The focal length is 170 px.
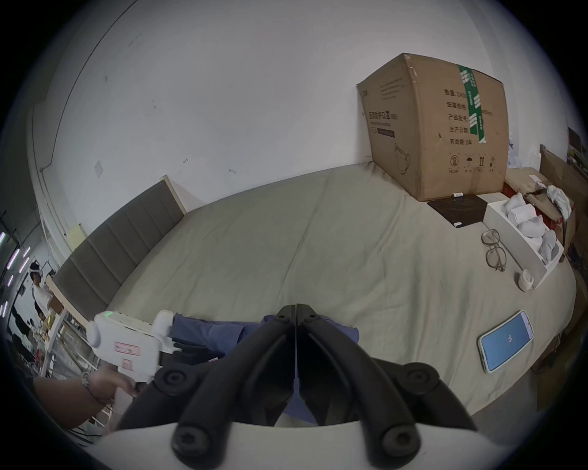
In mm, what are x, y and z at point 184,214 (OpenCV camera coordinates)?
(-949, -181, 1307)

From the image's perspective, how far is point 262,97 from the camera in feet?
2.692

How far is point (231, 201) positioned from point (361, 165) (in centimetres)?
84.6

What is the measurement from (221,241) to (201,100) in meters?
0.988

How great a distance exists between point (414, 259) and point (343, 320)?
8.44 inches

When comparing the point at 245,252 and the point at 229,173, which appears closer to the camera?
the point at 245,252

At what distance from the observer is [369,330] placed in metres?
0.249

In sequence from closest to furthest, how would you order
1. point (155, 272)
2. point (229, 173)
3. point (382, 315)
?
1. point (382, 315)
2. point (155, 272)
3. point (229, 173)

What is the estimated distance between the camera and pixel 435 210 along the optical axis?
432 millimetres

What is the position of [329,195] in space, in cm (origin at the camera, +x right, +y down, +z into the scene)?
(15.1, -16.7, 70.6)

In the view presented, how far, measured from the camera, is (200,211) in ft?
3.788

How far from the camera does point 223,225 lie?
782 millimetres

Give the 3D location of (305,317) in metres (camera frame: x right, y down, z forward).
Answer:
(0.006, 0.045, 0.089)

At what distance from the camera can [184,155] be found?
104.9cm

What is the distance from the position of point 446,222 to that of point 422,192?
15.5 centimetres

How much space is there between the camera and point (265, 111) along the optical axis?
87.3 cm

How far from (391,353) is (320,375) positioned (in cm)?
23.0

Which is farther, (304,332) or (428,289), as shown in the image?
(428,289)

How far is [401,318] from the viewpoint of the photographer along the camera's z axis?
0.799 feet

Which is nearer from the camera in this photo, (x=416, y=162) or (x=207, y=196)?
(x=416, y=162)

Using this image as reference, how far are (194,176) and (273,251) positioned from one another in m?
1.074

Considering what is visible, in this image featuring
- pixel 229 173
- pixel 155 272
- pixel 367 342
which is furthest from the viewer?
pixel 229 173

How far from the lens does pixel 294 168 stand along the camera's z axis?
1.079 metres
